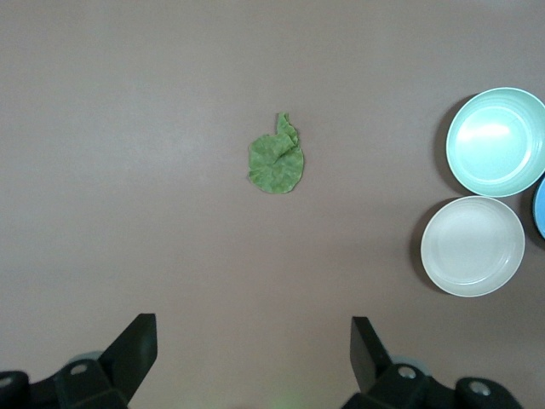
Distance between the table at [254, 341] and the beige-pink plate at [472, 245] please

47 cm.

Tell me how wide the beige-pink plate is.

19 cm.

